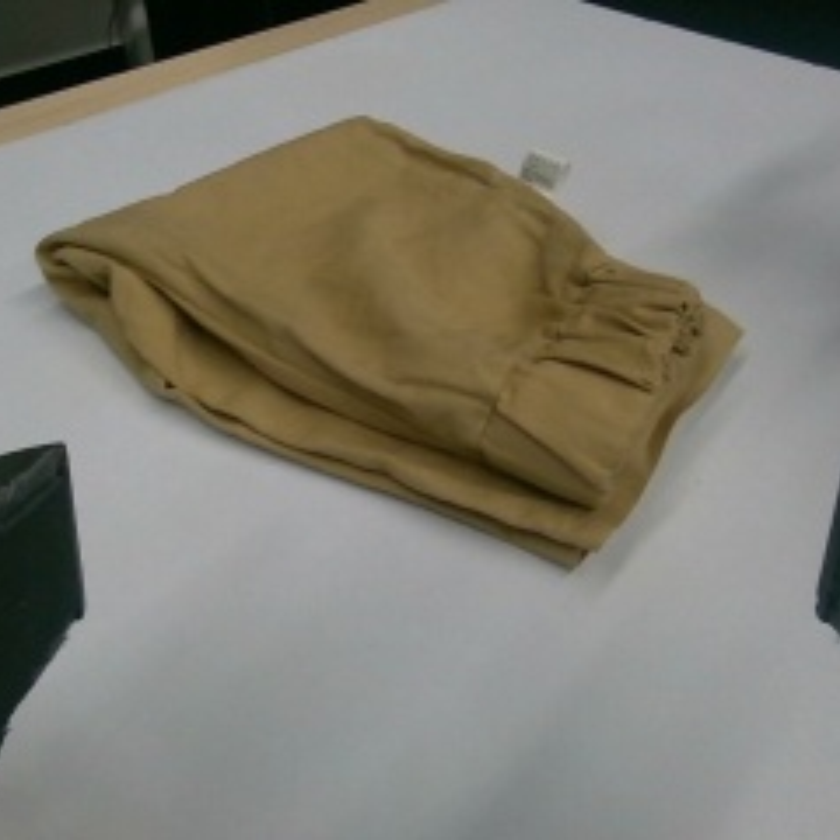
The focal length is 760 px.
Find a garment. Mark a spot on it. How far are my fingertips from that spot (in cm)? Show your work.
Where the fingertips would meet: at (446, 471), depth ≈ 11.4 cm
Garment: at (393, 330), depth ≈ 23.9 cm
Ahead = object depth − fingertip depth = 23.9 − 11.4 = 12.5 cm
Right of the fingertips ≈ -0.6 cm
Down from the fingertips ≈ -3.6 cm
Straight-line distance = √(ahead² + right² + down²) = √(12.5² + (-0.6)² + (-3.6)²) = 13.0 cm
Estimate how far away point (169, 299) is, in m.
0.27
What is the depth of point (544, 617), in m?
0.20
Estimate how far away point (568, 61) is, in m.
0.49
